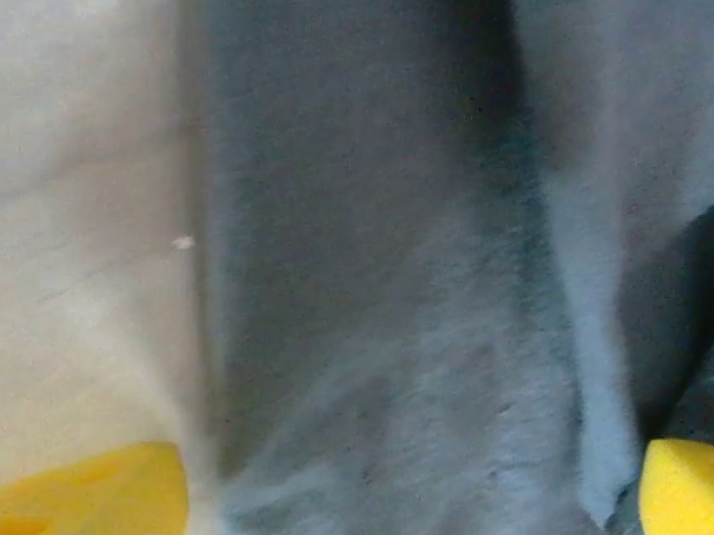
**Question:** From this vantage point, how far off is the spot at <456, 17> (cm)?
**Answer:** Roughly 7.5 cm.

**Question:** I need the actual distance from the spot at <192, 355> to the spot at <4, 394>, not the on-screen one. In cm, please.
**Answer:** Roughly 2.1 cm in a straight line.

**Question:** What's the camera depth reading for the spot at <192, 355> (cm)?
**Answer:** Looks like 8.5 cm.

**Question:** If I drew a straight line from the spot at <487, 489> to the spot at <199, 267>, how long would it be (cm)?
**Answer:** Just about 7.6 cm.

**Question:** Depth order question: does the spot at <4, 394> come after the spot at <487, 489> going away from the camera? True or false?
**Answer:** False

